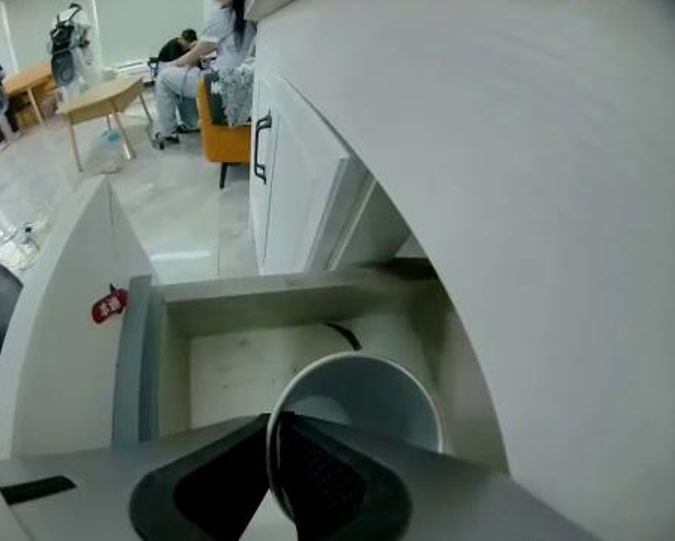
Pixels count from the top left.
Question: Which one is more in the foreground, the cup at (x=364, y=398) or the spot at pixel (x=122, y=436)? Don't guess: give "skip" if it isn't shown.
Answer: The spot at pixel (x=122, y=436).

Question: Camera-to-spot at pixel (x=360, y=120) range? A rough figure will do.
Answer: 4 inches from the camera.

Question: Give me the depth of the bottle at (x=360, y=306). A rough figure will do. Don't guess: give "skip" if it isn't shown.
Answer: skip

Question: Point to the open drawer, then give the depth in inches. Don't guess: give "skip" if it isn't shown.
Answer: (x=227, y=361), 6 inches

